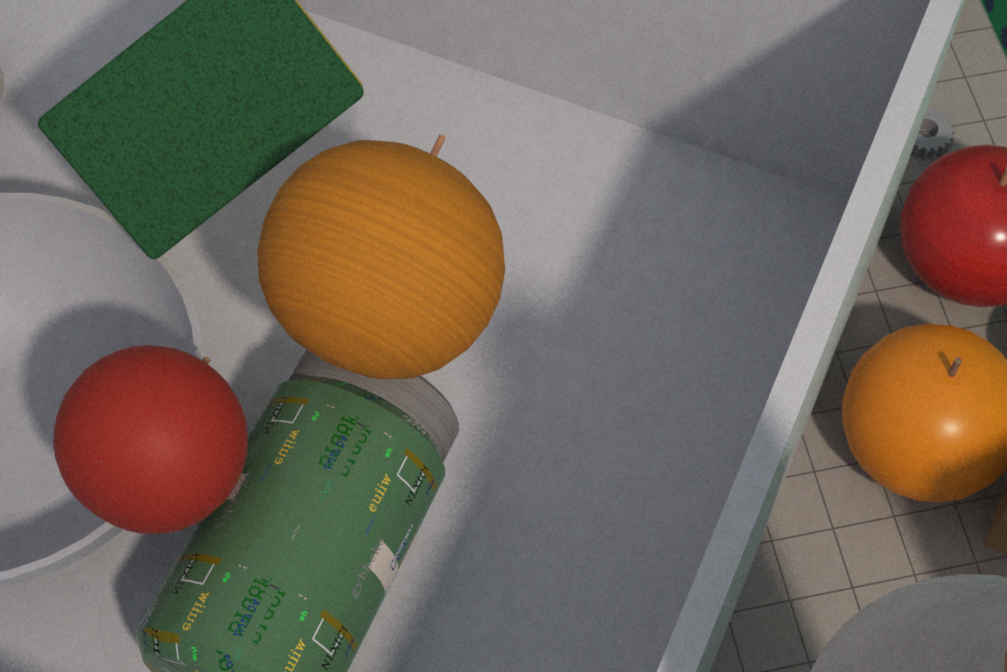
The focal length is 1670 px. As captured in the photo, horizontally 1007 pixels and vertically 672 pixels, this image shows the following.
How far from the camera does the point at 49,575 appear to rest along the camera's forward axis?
24.42 inches

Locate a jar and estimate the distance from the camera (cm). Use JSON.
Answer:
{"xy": [305, 528], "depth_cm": 55.1}

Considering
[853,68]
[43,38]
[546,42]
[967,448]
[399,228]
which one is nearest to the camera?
[399,228]

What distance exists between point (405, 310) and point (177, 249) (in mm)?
199

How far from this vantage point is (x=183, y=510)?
1.757 ft

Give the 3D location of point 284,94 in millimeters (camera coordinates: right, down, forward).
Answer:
(-78, -86, 594)

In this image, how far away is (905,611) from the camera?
0.354 metres

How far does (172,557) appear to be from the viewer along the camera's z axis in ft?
2.046

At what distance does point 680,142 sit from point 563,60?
2.41 inches

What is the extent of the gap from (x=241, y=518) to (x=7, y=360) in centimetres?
16.0

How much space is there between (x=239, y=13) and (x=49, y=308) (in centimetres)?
15.4

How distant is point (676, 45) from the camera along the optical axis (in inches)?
26.13

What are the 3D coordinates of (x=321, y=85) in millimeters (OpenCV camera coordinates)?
(-65, -89, 595)

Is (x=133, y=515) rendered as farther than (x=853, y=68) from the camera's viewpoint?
No

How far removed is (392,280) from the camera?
0.518 metres

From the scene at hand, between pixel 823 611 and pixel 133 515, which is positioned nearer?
pixel 133 515

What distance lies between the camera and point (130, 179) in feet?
1.951

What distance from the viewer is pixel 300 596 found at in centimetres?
54.3
